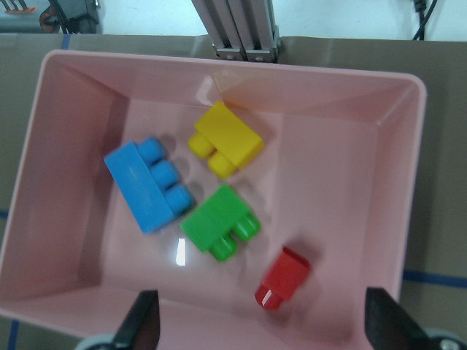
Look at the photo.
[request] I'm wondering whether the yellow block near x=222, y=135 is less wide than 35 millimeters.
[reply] no
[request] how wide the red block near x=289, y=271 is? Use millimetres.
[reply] 30 millimeters
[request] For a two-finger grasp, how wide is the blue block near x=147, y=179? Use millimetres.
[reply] 58 millimeters
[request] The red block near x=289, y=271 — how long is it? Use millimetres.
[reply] 60 millimeters
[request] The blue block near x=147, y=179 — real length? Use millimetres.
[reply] 92 millimeters
